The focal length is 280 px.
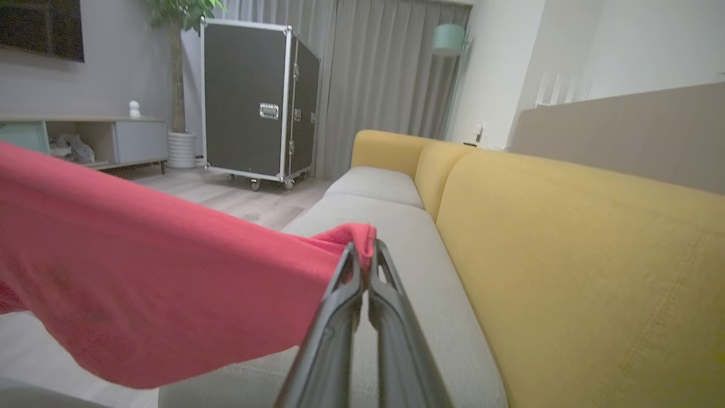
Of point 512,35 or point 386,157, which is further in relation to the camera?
point 386,157

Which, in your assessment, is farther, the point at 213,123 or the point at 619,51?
the point at 213,123

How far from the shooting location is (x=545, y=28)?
4.185ft

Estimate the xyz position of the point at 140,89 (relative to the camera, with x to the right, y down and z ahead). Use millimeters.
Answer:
(-2078, -1283, 2528)

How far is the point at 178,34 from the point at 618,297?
3.58m

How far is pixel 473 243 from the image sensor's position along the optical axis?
31.64 inches

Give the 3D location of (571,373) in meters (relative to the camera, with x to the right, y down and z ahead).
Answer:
(0.279, 0.197, 0.363)

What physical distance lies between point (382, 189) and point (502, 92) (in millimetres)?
920

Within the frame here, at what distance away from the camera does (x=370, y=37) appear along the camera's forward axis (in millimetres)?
3036

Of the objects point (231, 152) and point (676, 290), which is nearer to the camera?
point (676, 290)

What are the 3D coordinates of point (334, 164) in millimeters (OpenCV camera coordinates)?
(-356, -770, 3471)

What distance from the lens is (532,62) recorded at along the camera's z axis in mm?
1325

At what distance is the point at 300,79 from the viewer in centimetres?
241.0

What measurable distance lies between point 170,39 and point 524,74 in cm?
329.7

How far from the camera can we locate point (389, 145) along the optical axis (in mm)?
2495

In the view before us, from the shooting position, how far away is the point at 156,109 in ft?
8.99

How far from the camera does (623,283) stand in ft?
1.06

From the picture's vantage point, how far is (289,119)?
7.608 ft

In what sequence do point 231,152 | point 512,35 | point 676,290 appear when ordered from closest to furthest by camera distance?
point 676,290 < point 512,35 < point 231,152

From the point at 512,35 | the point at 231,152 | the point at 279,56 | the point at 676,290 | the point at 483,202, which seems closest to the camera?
the point at 676,290

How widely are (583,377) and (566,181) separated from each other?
0.35 m

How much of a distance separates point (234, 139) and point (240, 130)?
9.8 cm

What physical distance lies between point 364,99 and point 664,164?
3.02 m
